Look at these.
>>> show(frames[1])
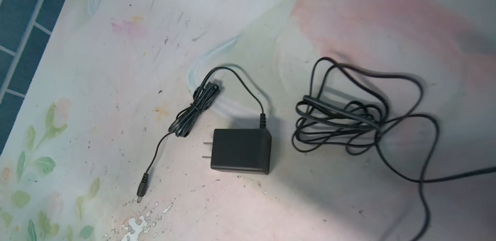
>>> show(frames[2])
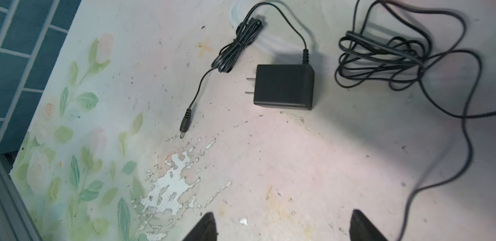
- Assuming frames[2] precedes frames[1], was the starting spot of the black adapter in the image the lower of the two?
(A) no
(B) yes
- A
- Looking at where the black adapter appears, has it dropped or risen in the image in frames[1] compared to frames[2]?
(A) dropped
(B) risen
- A
